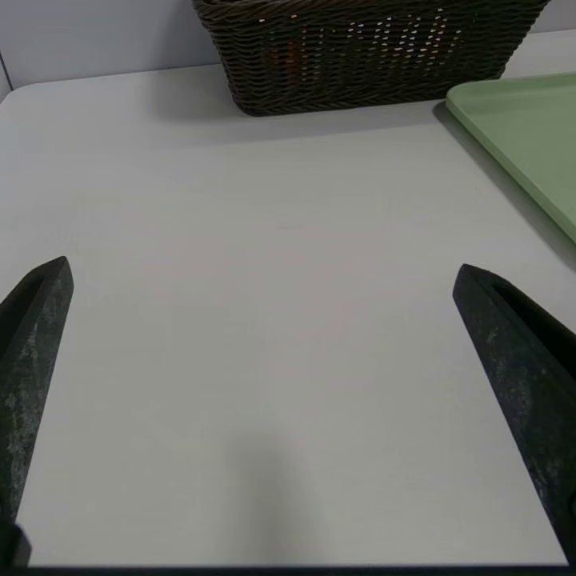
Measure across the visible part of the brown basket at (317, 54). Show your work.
Physical size ≈ 24.0 cm
Opposite edges: (221, 57), (509, 57)
Size in the image = 509 - 221 = 288 px
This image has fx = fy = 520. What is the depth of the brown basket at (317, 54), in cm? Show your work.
Distance from the camera = focal length · physical size / size in the image = 520 · 24.0 / 288 = 43.3 cm
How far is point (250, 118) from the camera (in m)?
0.46
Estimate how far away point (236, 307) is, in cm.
27.7
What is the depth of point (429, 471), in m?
0.20
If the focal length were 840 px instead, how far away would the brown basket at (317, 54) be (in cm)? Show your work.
Distance from the camera = focal length · physical size / size in the image = 840 · 24.0 / 288 = 70.0 cm
